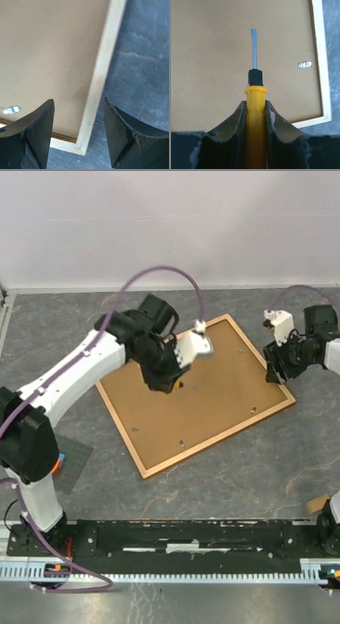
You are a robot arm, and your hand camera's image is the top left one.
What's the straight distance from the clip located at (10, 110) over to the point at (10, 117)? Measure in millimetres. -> 11 millimetres.
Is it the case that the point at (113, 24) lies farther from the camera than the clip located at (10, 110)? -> No.
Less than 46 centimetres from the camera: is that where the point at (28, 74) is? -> Yes.
